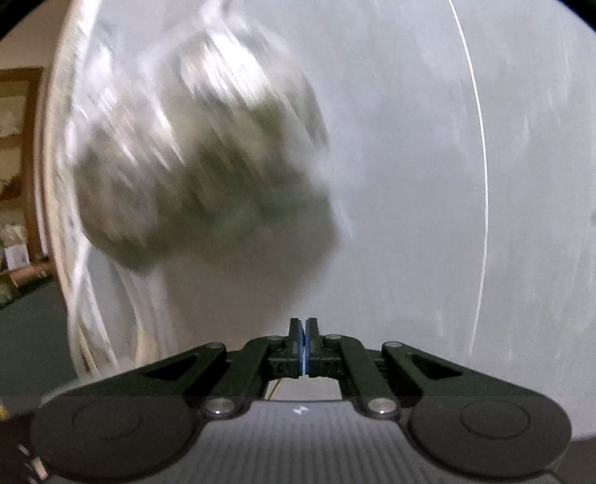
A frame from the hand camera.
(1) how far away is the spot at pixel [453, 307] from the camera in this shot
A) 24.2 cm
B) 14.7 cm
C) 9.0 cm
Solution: A
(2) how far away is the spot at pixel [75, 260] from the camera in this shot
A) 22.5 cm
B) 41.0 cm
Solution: B
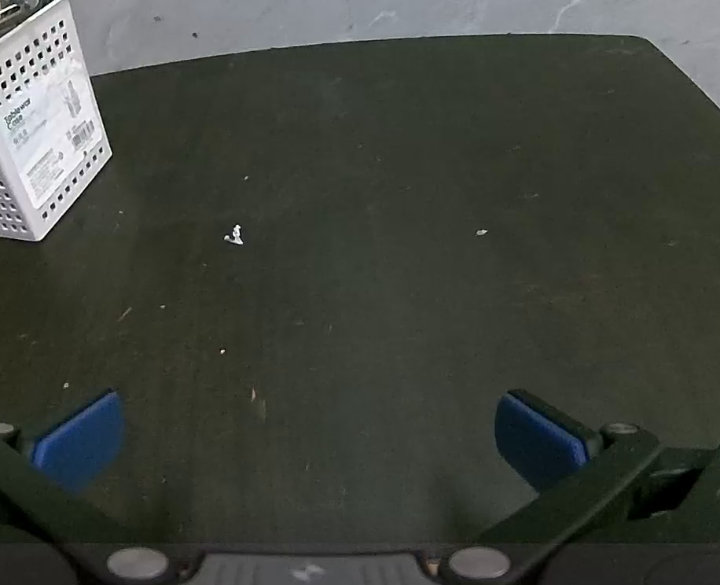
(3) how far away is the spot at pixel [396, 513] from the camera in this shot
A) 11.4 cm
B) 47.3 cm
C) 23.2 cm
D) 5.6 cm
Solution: C
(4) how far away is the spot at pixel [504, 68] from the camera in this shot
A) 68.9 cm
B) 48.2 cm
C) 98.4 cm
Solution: B
